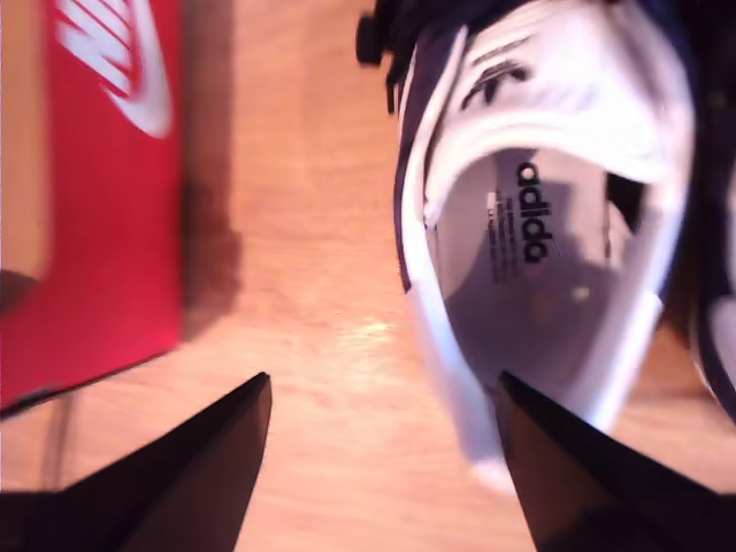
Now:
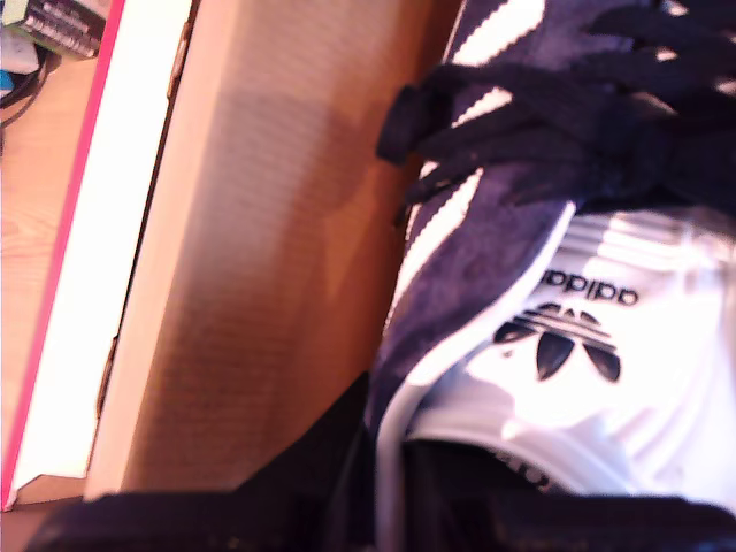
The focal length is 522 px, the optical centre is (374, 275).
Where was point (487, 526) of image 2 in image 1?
on the gripper
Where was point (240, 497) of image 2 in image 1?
on the gripper
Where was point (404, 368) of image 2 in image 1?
moved
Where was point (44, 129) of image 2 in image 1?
out of view
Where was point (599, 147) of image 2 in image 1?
out of view
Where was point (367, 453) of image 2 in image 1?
on the gripper
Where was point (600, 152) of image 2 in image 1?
out of view
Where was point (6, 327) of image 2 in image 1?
out of view
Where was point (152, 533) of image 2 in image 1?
on the gripper
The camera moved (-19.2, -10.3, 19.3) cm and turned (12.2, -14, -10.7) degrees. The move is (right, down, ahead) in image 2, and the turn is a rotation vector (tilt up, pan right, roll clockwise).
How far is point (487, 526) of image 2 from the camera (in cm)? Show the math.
Match in image 1: it moves with the camera, so can't triangulate
Depth ≈ 5.8 cm
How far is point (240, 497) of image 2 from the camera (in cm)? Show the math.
Match in image 1: it moves with the camera, so can't triangulate
Depth ≈ 5.7 cm
